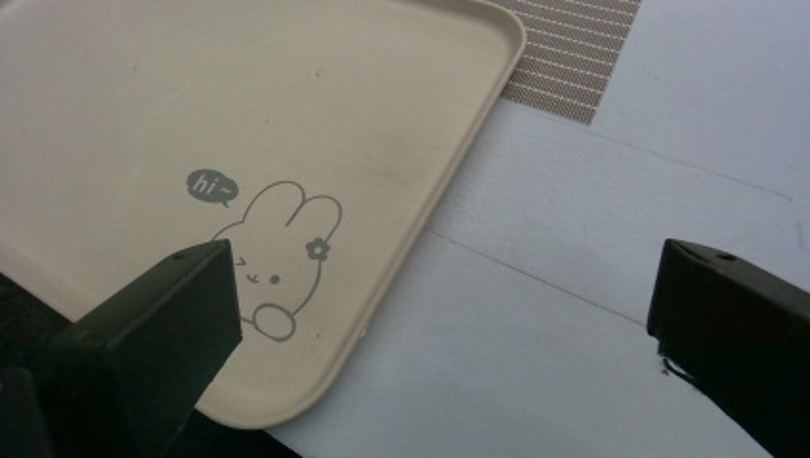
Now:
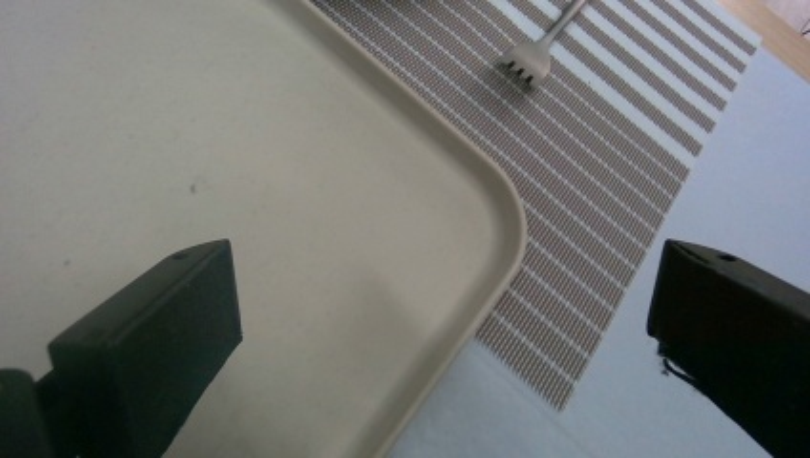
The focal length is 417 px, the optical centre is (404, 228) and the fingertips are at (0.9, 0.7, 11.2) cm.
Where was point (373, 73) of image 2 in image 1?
out of view
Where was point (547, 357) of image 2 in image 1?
[569, 100]
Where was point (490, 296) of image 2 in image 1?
[503, 76]
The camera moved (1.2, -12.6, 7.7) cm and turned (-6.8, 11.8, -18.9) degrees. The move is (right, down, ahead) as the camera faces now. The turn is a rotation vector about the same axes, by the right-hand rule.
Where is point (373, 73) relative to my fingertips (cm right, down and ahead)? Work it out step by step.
In image 1: out of view, so can't triangulate
Estimated depth ≈ 17.9 cm
Right of the camera = (x - centre x) · depth / focal length = (373 - 404) · 17.9 / 417 = -1.3 cm
Down from the camera = (y - centre y) · depth / focal length = (73 - 228) · 17.9 / 417 = -6.7 cm
Offset = (right, down, depth) - fingertips = (-1.3, -6.7, 17.9) - (0.9, 0.7, 11.2) = (-2.2, -7.4, 6.7) cm
If I closed now, would that point be between the fingertips? no
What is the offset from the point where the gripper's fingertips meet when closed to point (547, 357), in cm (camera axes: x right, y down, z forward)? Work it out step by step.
In image 1: (569, 100)
Lens distortion: small
With the camera's turn undone = (569, 100) rotated by (6.8, -11.8, 18.9) degrees = (520, 101)
Shift in y = 101 - 357 = -256 px
Pixels from centre = 101 - 228 = -127 px
Depth = (focal length · move down - pixels from centre · move ahead) / shift = (417 · (-12.6) - (-127) · 7.7) / (-256) = (-5254.2 - (-977.9)) / (-256) = -4276.3 / (-256) = 16.7 cm
Right of the camera = (x - centre x) · depth / focal length = (547 - 404) · 16.7 / 417 = 5.7 cm
Down from the camera = (y - centre y) · depth / focal length = (357 - 228) · 16.7 / 417 = 5.2 cm
Offset = (right, down, depth) - fingertips = (5.7, 5.2, 16.7) - (0.9, 0.7, 11.2) = (4.8, 4.5, 5.5) cm
If I closed now, would that point be between the fingertips? no
